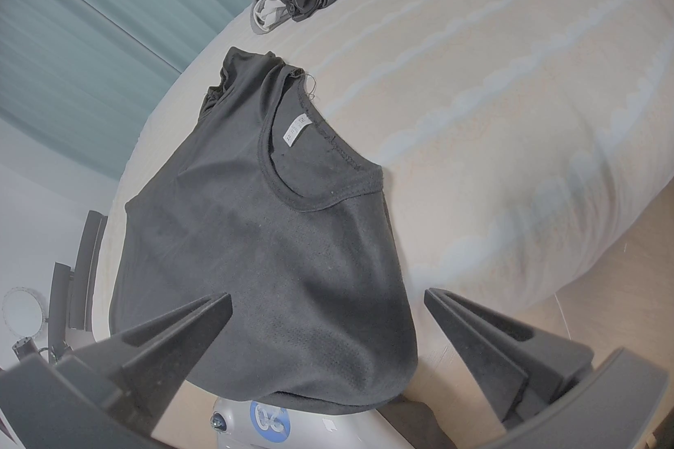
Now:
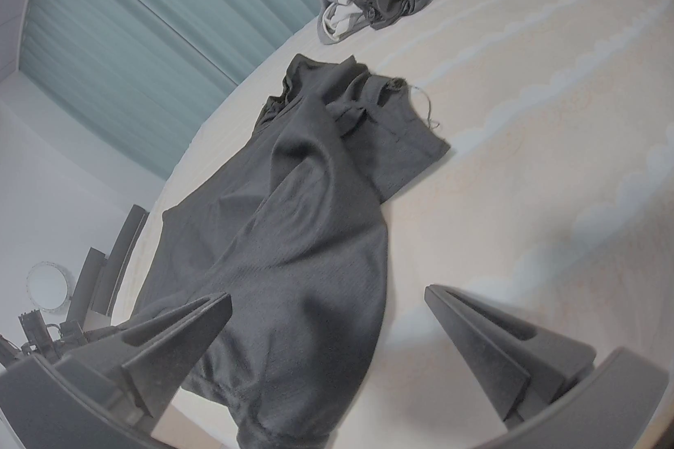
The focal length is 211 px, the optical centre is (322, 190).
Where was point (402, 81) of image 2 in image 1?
[301, 70]
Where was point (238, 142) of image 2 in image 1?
[188, 127]
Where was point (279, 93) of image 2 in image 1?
[217, 83]
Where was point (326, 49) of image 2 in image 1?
[258, 39]
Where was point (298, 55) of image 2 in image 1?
[232, 48]
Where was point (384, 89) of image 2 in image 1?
[288, 77]
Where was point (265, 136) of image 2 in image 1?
[209, 120]
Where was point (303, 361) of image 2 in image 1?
[238, 255]
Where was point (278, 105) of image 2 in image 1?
[217, 93]
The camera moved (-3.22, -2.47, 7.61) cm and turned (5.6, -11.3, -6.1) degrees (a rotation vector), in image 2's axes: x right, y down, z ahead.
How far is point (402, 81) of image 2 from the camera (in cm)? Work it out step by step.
Match in image 1: (301, 70)
Lens distortion: too large to triangulate
Estimated depth ≈ 15.9 cm
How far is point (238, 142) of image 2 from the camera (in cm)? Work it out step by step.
Match in image 1: (188, 127)
Lens distortion: too large to triangulate
Estimated depth ≈ 39.2 cm
